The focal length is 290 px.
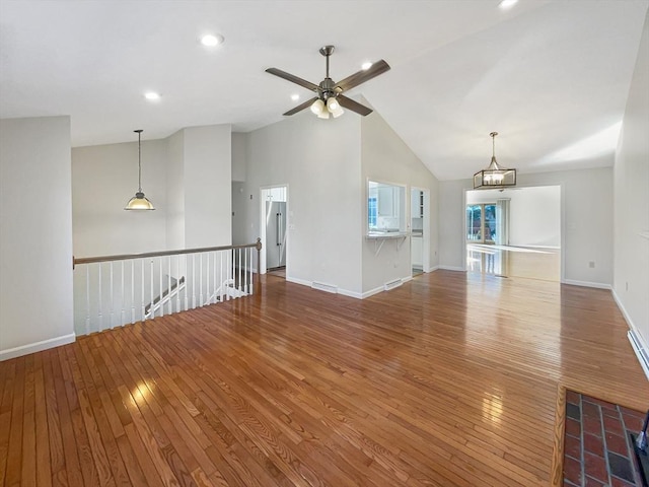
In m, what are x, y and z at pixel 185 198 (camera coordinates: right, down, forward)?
(-2.67, -0.86, 5.51)

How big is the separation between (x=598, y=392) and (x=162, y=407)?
3.39 metres

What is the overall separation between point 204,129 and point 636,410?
670 cm

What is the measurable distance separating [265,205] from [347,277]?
3045 millimetres

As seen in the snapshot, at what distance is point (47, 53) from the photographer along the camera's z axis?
2.02 metres

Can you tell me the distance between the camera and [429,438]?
1812 millimetres

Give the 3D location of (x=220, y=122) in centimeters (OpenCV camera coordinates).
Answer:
(-194, -226, 537)

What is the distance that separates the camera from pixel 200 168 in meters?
5.61

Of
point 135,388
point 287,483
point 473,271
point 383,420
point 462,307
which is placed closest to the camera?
point 287,483

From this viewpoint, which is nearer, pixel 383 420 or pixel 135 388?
pixel 383 420

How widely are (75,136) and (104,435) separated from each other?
442 cm

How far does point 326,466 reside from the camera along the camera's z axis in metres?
1.62

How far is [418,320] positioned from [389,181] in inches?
111

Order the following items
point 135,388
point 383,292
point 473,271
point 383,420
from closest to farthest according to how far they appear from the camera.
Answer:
point 383,420 → point 135,388 → point 383,292 → point 473,271

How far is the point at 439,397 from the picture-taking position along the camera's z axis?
224 centimetres

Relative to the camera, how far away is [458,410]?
208cm

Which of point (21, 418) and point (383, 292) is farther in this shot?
point (383, 292)

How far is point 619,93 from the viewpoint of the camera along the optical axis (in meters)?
3.83

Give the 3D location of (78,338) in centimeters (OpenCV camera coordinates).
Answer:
(-286, 110, 335)

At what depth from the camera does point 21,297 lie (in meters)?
2.94

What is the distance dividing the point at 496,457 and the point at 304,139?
5433mm

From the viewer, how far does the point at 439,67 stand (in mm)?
3875

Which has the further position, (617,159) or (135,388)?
(617,159)
